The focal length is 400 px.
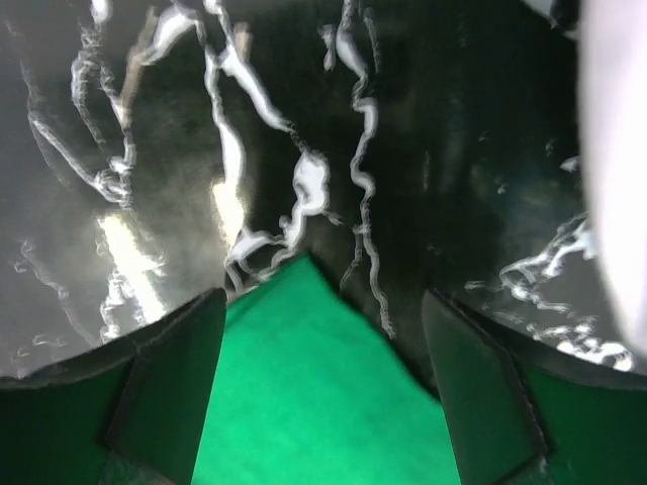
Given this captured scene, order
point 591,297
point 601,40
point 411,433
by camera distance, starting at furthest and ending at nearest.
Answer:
point 411,433
point 591,297
point 601,40

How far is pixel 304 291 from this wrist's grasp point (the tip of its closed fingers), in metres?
0.01

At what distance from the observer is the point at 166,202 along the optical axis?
0.14 metres

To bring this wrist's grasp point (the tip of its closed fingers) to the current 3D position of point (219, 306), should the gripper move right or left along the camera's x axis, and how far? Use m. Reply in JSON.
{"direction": "left", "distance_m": 0.037}

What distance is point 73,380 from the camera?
0.07m

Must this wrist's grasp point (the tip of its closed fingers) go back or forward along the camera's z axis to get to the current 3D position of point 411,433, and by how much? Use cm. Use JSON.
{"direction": "forward", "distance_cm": 3.0}

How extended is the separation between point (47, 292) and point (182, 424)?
10.5 cm

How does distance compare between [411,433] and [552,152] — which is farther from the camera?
[411,433]

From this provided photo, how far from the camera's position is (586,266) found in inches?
5.56

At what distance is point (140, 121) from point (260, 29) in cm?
5.1

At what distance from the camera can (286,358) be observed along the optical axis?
0.553 feet

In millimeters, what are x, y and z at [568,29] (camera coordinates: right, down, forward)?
(69, -63, 113)

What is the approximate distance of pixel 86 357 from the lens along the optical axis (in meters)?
0.09

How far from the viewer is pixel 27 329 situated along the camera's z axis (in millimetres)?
177

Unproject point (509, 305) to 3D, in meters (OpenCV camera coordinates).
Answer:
(0.069, 0.022, 0.150)

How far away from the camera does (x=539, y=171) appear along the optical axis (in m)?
0.13

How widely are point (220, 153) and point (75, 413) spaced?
0.10 metres

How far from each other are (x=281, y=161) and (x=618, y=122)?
0.352 feet

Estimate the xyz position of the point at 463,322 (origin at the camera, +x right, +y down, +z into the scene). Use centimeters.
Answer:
(3.7, 2.1, 10.7)

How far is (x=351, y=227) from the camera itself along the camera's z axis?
0.470ft

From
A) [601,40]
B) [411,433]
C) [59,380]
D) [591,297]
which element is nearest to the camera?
[59,380]

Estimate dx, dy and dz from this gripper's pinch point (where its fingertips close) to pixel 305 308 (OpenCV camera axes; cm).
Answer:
(-0.7, 0.5, 0.9)

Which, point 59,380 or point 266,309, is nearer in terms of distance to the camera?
point 59,380

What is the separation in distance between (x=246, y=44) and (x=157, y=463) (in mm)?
117

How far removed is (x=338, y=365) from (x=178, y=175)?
9.9 centimetres

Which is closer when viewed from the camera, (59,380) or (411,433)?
(59,380)

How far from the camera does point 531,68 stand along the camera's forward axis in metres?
0.12
